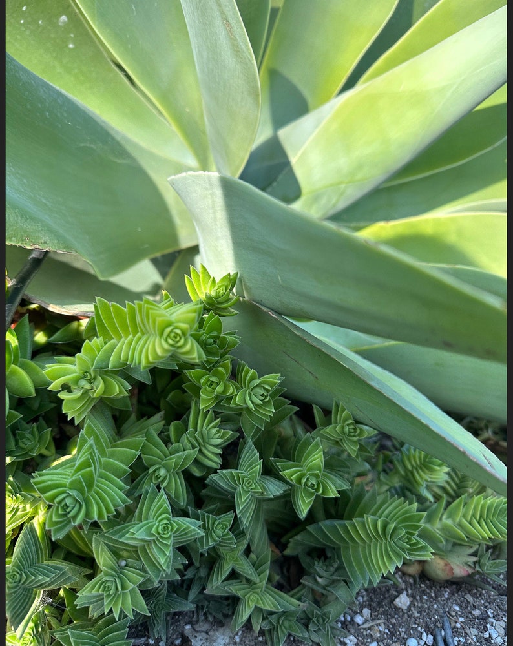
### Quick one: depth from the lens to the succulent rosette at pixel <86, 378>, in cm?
Maybe 49.6 centimeters.

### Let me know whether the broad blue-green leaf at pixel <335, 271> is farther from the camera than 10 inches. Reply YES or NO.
YES.

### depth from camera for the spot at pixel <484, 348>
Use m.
0.412 meters or so.

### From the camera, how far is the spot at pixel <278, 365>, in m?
Looks like 0.604 meters.

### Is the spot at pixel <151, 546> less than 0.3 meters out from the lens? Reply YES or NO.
NO.

